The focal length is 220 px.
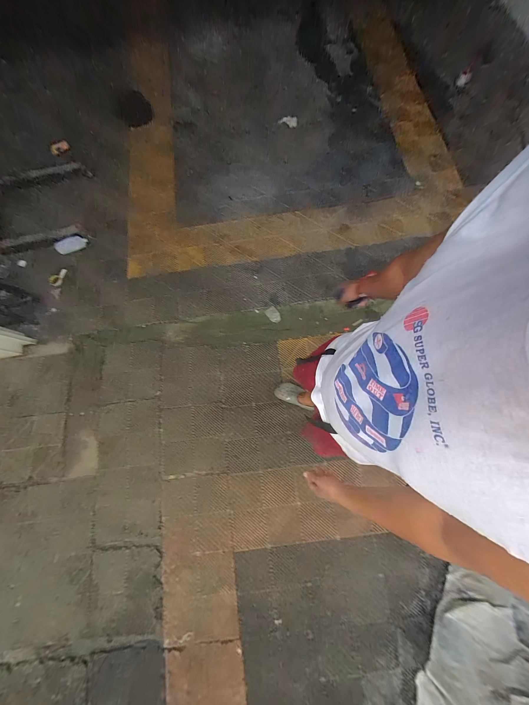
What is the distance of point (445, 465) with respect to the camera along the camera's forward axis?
0.220 metres

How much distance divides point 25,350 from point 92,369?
0.489 m

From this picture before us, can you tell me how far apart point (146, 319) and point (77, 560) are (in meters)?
1.476

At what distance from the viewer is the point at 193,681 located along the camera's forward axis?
1.143 m

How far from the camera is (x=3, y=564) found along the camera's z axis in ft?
4.127

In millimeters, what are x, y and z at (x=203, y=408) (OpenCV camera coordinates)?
(-403, 370, 1465)

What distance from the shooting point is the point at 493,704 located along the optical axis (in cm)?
75.6

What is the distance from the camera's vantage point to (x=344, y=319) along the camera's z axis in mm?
1594

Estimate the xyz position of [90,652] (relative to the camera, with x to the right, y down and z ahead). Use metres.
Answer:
(-0.925, 1.599, 1.190)

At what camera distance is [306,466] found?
4.517 feet

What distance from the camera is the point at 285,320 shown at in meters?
1.591

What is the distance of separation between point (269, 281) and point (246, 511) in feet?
4.999

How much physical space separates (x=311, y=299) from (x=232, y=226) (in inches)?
32.29

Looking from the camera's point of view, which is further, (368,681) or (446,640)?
(368,681)

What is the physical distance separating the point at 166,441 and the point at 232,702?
1319mm

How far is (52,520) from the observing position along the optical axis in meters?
1.344

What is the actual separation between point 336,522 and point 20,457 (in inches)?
79.84

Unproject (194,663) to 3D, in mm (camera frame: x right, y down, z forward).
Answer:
(-365, 1613, 1160)

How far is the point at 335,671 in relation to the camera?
112.3 centimetres

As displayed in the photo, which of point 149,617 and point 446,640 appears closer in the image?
point 446,640
